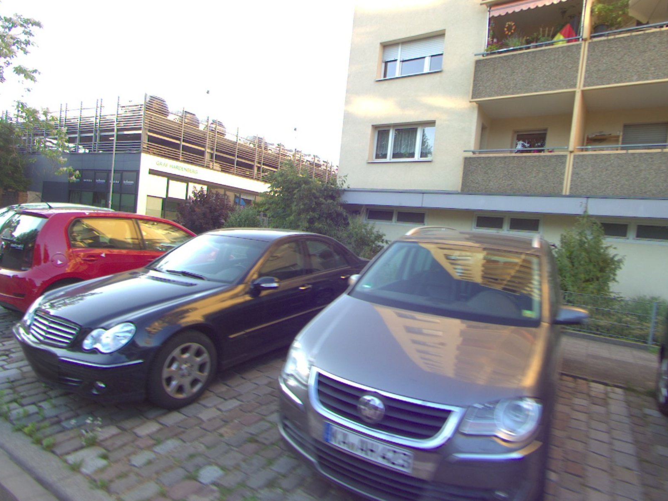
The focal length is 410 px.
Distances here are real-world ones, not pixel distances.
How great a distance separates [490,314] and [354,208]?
1225 centimetres

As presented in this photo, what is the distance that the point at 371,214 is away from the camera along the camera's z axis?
14649 millimetres

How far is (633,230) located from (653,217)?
922mm

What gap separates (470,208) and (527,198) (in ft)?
5.10

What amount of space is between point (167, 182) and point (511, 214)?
26746 mm

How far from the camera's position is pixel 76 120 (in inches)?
1375

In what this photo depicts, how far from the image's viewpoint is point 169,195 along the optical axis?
31711 mm

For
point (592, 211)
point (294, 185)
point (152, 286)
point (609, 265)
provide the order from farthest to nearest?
point (294, 185), point (592, 211), point (609, 265), point (152, 286)

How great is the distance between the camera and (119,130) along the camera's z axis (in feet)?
116

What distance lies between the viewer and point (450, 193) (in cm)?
1251

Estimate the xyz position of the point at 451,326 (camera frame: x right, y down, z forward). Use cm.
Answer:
(79, 49, 273)

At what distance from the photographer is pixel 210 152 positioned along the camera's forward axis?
34.4 m

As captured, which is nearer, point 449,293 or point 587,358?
point 449,293

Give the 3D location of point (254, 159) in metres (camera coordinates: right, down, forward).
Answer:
(-7.20, -7.99, 38.45)

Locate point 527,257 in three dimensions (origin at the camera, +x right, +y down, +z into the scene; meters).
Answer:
(1.62, 0.06, 3.37)

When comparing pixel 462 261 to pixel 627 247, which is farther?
pixel 627 247

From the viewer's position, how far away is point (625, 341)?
652 cm

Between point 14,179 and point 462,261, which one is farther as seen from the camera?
point 14,179

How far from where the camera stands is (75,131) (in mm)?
37209

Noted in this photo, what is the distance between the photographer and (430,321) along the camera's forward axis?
2.75 metres

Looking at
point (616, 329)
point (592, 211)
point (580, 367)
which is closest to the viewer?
point (580, 367)

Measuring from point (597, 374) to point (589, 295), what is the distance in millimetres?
3409

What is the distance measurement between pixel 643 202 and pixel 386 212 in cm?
738
